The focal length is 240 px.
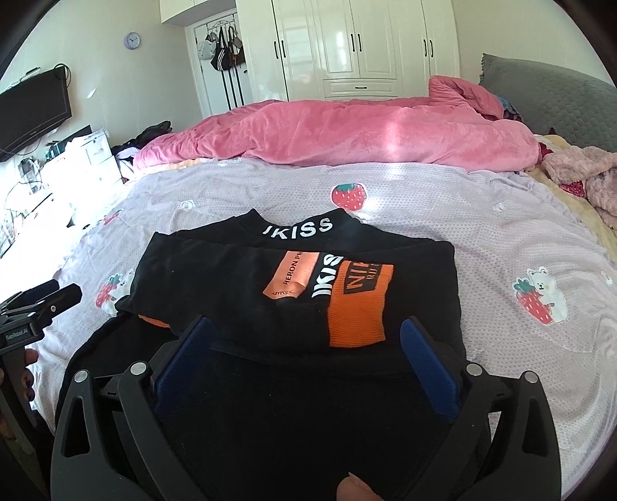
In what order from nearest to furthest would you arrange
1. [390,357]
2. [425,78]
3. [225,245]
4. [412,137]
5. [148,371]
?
[148,371] → [390,357] → [225,245] → [412,137] → [425,78]

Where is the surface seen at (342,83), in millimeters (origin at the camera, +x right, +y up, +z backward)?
(382, 1801, -2009)

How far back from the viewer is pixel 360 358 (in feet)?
0.540

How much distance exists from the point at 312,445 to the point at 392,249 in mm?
209

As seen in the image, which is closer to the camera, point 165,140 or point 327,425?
point 327,425

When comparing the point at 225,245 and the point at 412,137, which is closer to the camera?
the point at 225,245

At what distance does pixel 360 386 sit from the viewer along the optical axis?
15.1 cm

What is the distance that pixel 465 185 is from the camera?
0.364 metres

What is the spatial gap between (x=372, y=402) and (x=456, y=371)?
0.099m

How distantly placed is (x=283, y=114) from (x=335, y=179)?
0.860 feet

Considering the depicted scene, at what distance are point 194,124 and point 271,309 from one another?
3455 millimetres

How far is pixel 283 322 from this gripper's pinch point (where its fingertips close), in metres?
0.073

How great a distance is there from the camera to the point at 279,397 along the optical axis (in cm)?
15.3

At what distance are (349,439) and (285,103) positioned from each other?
659 mm

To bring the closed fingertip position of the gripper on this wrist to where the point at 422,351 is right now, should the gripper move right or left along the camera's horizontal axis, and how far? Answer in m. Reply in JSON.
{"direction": "right", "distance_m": 0.048}

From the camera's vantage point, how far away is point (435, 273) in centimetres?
21.5

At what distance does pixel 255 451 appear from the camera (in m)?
0.117

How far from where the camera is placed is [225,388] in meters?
0.161

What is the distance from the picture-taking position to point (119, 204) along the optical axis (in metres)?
0.520

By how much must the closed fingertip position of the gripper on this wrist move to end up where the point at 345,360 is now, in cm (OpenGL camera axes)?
(2.9, -4.6, -3.8)

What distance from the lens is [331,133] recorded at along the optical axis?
17.30 inches

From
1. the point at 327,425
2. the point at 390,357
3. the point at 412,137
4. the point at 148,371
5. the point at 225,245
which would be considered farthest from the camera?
the point at 412,137

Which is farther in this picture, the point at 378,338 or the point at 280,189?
the point at 280,189

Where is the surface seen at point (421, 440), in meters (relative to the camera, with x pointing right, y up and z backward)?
(0.077, -0.125, -0.107)

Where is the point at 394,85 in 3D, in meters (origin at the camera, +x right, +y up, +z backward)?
(0.937, 1.797, -1.926)

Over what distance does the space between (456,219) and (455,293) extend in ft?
0.478

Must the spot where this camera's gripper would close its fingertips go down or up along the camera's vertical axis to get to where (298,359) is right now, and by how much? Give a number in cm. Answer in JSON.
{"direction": "down", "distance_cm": 4.8}
